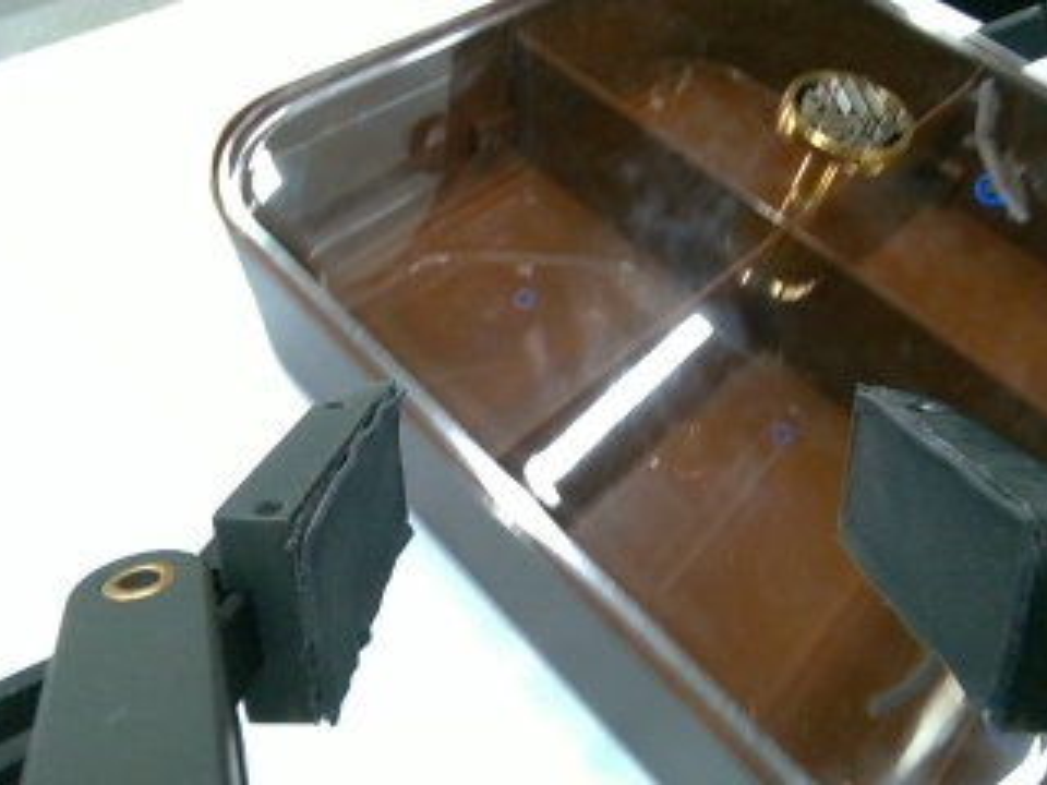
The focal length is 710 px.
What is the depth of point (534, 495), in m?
0.21
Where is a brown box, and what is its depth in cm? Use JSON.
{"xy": [721, 374], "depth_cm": 23.7}
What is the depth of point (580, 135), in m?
0.25
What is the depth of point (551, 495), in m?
0.21
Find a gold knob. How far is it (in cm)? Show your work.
Location: (849, 112)
Opposite edges: (795, 143), (909, 131)
Size in pixels = √((909 - 795)² + (143 - 131)²) = 115 px
True size ≈ 2.9 cm
Distance = focal length · true size / size in pixels = 710 · 2.9 / 115 = 17.9 cm
